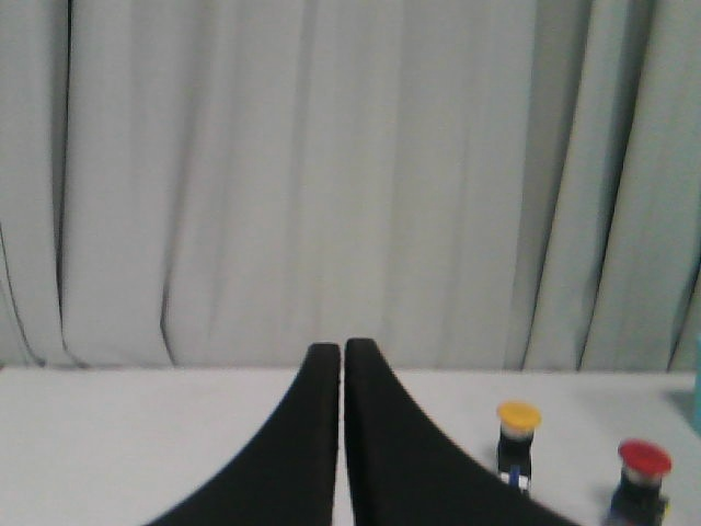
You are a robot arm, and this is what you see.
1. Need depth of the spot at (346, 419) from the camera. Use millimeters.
102 mm
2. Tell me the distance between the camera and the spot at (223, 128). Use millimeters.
605 mm
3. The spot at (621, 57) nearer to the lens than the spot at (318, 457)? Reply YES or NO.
NO
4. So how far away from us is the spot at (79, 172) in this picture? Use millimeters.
601 mm
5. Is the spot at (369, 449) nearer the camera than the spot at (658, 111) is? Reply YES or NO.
YES
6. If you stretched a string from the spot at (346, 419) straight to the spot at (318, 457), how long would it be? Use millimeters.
30 mm
